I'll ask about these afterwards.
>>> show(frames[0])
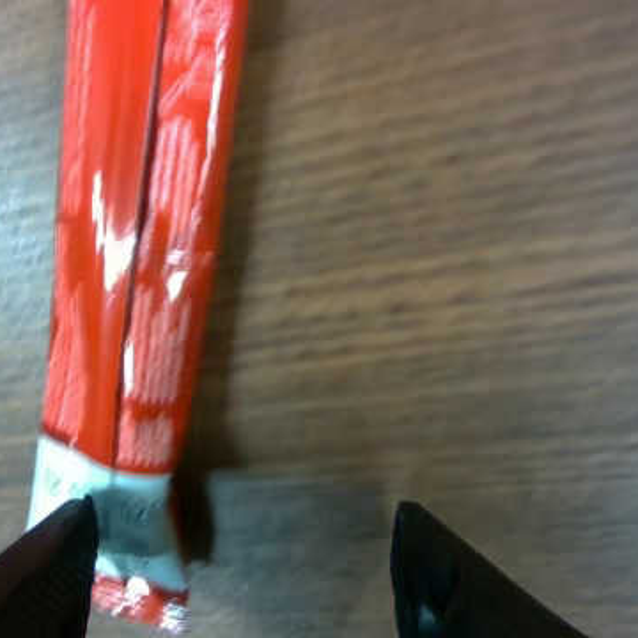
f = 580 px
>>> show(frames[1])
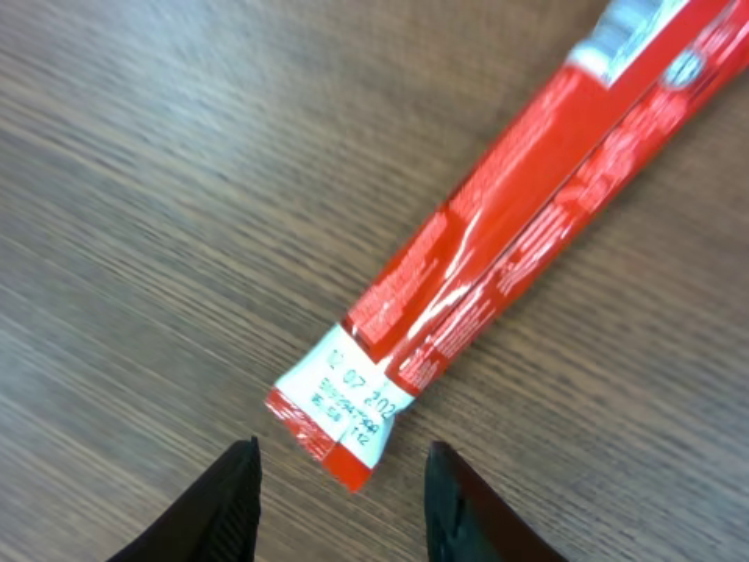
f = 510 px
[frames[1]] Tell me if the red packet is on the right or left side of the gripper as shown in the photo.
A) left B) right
B
